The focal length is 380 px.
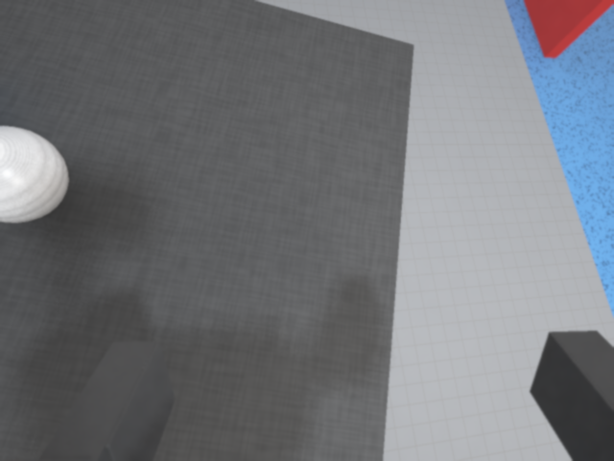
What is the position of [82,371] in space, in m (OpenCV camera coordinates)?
(-0.099, 0.062, 0.170)

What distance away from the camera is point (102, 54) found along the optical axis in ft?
0.731

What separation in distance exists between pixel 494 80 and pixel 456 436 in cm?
23.3

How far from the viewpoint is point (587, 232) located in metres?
1.020

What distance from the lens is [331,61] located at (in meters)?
0.252

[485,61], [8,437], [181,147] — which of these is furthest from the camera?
[485,61]

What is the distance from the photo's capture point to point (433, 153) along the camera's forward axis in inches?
9.61

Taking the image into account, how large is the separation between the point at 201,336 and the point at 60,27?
0.197 m

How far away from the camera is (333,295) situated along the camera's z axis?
202mm

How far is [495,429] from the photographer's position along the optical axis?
7.71 inches

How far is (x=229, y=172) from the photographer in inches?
8.41

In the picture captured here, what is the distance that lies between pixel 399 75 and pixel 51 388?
0.856ft

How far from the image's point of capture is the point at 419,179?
23.6 centimetres

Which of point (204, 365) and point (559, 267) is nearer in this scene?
point (204, 365)

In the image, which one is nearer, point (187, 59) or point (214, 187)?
point (214, 187)

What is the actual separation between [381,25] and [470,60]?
0.227 feet

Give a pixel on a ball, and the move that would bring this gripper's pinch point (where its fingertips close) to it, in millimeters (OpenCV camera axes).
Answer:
(29, 176), offset (-127, -61, 48)

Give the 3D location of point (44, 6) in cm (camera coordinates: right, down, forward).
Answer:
(-15.4, -13.2, 22.6)
